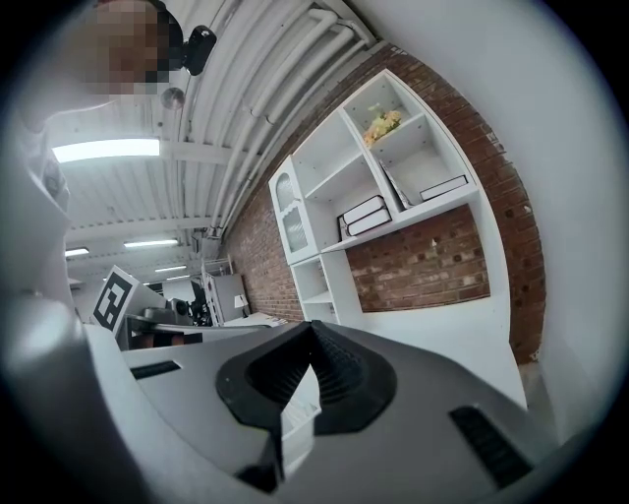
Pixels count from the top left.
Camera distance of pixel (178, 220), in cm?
Depth: 252.1 centimeters.
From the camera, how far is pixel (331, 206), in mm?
It's about 965 millimeters away.
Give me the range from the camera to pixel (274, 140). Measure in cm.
About 129.0 centimeters.
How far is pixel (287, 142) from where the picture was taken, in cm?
Somewhere near 138.8 centimeters.
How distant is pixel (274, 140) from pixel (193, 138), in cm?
Approximately 105.5 centimeters.
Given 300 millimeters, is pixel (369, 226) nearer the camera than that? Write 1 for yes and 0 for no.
0
